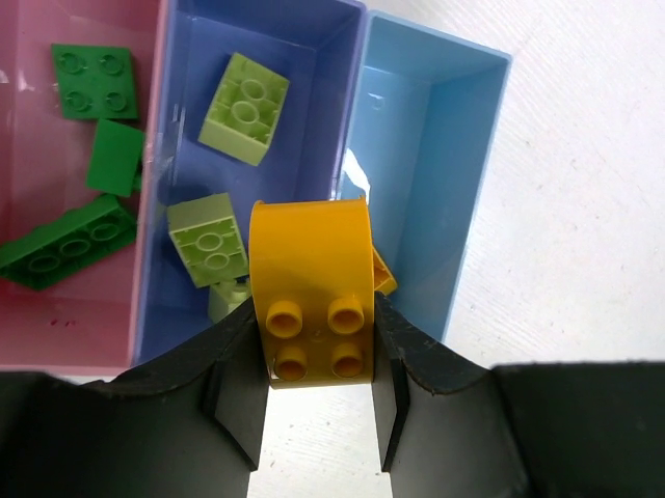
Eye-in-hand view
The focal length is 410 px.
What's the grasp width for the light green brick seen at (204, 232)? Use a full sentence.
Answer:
The breadth of the light green brick seen at (204, 232) is about 32 millimetres.
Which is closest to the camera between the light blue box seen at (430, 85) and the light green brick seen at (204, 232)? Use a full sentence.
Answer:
Of the light blue box seen at (430, 85) and the light green brick seen at (204, 232), the camera is closer to the light green brick.
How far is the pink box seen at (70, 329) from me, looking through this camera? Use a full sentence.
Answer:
The distance from the camera to the pink box seen at (70, 329) is 187 millimetres.
